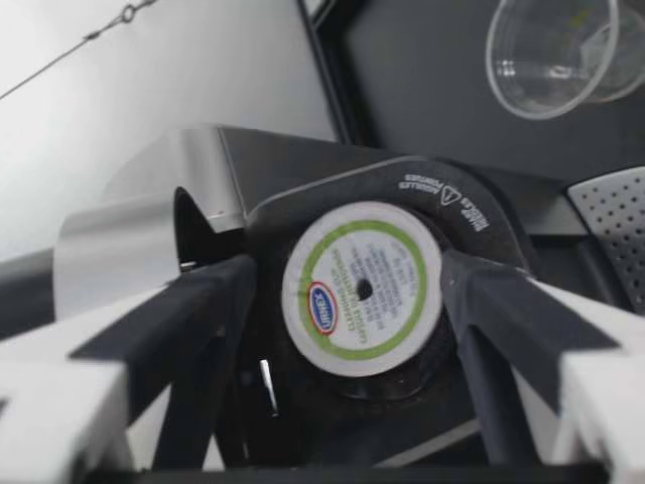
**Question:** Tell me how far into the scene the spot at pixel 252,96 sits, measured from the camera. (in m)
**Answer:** ~0.679 m.

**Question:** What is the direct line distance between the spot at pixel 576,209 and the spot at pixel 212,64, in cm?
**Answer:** ~41.9 cm.

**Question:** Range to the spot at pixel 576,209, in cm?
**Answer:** ~41.1 cm.

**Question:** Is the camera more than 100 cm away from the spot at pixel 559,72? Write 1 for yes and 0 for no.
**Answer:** 0

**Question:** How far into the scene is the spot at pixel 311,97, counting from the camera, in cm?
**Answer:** ~69.6 cm.

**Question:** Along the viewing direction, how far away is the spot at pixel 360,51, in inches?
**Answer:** ~25.2 in.

